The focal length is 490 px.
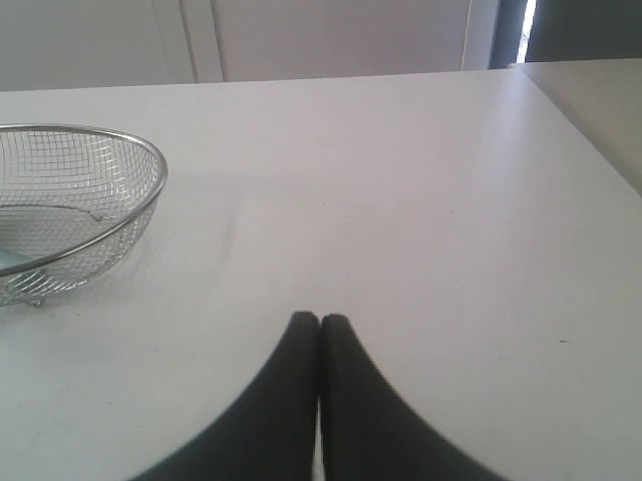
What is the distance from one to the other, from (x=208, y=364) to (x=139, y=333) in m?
0.057

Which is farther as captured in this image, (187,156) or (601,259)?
(187,156)

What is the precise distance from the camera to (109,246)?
12.74 inches

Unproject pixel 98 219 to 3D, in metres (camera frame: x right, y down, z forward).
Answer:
(-0.188, 0.001, 0.423)

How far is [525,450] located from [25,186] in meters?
0.447

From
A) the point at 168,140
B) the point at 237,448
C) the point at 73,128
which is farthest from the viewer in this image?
the point at 168,140

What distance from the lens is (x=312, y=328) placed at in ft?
0.347

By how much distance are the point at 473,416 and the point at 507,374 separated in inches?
1.37

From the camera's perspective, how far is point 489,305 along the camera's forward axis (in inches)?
12.56

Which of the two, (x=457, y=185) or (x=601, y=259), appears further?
(x=457, y=185)

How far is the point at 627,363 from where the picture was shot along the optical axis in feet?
0.913

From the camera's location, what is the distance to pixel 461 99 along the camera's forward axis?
0.573 m

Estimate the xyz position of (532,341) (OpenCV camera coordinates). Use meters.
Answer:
(0.125, 0.072, 0.294)

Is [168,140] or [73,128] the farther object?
[168,140]

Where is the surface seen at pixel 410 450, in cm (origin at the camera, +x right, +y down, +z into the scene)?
(1.2, 3.0, 6.4)

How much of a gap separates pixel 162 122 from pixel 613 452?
0.520 metres

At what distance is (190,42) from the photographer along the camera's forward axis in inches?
35.22

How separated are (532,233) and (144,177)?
0.310m

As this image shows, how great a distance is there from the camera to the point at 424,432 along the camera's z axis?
70mm

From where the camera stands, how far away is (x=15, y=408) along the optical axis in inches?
11.11

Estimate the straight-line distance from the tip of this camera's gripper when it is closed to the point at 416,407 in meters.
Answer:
0.168

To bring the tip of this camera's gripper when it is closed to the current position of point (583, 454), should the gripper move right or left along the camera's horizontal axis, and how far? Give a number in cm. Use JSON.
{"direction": "right", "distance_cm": 12.7}

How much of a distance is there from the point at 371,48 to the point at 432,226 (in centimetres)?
60.8

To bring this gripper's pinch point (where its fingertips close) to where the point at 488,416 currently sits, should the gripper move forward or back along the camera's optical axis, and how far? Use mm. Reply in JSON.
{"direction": "forward", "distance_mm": 137}

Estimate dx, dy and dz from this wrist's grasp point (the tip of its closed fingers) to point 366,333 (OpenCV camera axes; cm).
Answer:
(2.9, 3.9, 18.6)

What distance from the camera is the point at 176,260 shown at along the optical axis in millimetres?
374

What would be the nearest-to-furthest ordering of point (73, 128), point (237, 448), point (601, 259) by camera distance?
point (237, 448) < point (601, 259) < point (73, 128)
